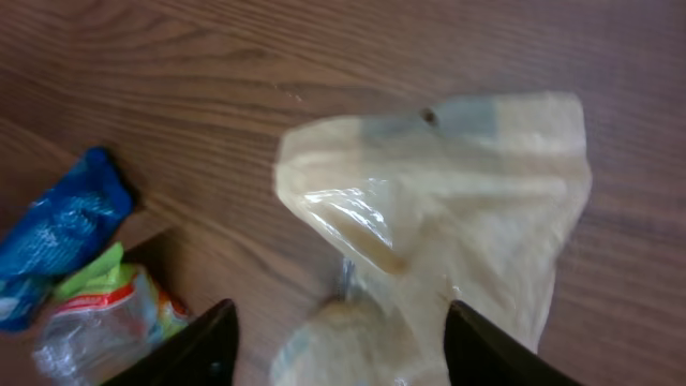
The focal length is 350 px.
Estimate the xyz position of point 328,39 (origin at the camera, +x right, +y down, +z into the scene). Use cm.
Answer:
(-0.7, -9.1, 20.7)

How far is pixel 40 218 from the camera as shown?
23.4 cm

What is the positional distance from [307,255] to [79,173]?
17.4 cm

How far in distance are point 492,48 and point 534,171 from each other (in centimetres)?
6.7

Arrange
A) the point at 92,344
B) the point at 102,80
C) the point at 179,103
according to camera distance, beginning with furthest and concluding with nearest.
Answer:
the point at 102,80 > the point at 179,103 > the point at 92,344

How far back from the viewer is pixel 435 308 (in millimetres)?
192

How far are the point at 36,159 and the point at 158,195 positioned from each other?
0.435ft

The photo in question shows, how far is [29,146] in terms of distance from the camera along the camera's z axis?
0.294 metres

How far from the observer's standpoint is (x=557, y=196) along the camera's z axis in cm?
17.5

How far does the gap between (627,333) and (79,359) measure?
12.03 inches

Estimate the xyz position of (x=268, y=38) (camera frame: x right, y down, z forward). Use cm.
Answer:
(-4.5, -9.7, 21.9)

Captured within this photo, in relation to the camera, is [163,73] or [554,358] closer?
[554,358]

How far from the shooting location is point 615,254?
0.557 feet

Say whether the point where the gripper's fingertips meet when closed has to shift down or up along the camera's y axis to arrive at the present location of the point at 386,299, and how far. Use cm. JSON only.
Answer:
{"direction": "down", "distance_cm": 2.6}

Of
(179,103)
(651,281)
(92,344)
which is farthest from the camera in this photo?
(179,103)

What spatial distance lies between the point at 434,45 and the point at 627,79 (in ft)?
0.305

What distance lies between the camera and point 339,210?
0.196 meters

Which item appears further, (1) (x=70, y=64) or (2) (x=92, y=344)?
(1) (x=70, y=64)

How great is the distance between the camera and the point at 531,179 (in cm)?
17.7

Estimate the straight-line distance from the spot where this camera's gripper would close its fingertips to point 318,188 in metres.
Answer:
0.106

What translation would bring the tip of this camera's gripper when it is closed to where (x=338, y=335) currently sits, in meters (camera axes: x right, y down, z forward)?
(-0.001, 0.045, 0.098)

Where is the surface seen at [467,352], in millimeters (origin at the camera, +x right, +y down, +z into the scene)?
(29, 36, 78)

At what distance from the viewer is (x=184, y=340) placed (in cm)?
6.9

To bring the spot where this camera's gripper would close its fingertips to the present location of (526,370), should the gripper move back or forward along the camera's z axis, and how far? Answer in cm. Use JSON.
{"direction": "back", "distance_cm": 3.6}

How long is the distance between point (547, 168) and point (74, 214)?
0.295m

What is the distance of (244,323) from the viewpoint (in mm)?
239

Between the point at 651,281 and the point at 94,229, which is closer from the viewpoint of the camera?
the point at 651,281
